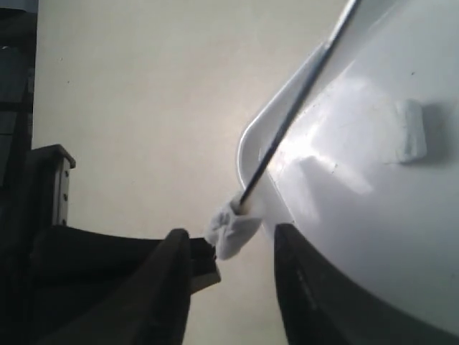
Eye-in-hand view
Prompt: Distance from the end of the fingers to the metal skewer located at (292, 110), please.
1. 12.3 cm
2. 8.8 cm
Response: 1.

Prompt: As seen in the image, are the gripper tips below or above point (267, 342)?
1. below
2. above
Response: 2.

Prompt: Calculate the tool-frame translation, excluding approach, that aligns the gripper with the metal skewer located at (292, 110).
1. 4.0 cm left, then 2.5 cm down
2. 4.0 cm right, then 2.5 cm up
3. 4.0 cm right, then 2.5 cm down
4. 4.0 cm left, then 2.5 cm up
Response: 2.

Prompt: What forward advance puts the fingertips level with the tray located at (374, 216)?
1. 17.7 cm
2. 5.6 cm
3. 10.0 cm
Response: 2.

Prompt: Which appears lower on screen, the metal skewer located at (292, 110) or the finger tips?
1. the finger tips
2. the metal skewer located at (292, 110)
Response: 1.

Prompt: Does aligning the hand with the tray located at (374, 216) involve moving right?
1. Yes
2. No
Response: 1.

